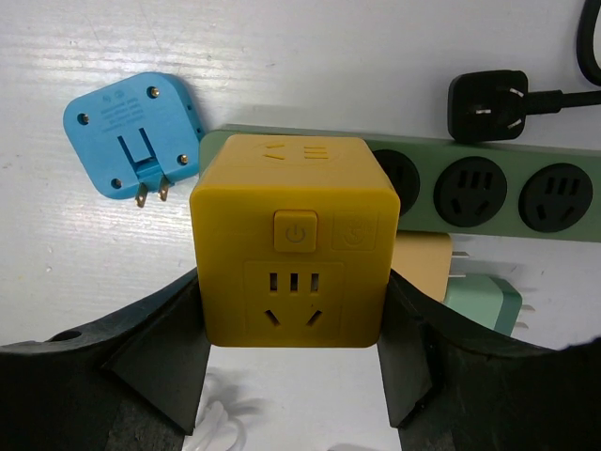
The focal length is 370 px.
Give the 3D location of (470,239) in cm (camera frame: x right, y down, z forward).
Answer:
(10.0, 1.0, 22.7)

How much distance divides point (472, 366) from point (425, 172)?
14.2cm

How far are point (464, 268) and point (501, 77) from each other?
0.114m

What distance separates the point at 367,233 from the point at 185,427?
77 mm

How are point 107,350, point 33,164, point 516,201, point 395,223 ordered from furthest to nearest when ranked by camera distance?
1. point 33,164
2. point 516,201
3. point 395,223
4. point 107,350

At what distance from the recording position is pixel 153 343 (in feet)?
0.279

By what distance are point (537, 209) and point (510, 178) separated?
26 mm

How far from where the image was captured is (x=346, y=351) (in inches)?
10.09

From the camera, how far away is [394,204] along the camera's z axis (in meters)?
0.102

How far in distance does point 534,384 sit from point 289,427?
274 millimetres

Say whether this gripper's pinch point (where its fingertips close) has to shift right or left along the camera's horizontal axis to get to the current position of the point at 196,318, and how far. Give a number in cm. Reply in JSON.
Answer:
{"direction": "left", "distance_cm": 3.0}

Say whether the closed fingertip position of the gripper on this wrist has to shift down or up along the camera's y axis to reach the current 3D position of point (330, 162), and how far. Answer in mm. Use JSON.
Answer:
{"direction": "up", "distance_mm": 39}

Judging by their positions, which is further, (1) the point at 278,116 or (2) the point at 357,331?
(1) the point at 278,116

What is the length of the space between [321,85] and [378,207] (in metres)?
0.118

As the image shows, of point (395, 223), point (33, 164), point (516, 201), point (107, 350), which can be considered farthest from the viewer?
point (33, 164)

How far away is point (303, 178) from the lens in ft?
0.348

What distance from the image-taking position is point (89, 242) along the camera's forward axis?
22.8 centimetres

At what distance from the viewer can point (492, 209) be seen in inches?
7.45

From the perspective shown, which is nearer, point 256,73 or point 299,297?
point 299,297

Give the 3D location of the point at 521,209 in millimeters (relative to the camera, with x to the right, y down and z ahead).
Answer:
(111, -7, 191)

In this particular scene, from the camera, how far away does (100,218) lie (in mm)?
222

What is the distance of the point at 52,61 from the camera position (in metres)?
0.192

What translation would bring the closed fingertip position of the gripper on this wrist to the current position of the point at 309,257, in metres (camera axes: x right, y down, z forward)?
(0.006, -0.009, -0.042)

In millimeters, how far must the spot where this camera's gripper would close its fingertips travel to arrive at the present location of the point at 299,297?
36

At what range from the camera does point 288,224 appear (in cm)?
10.1

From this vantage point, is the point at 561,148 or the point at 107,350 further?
the point at 561,148

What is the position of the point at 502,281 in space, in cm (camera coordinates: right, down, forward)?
(12.0, 3.6, 22.6)
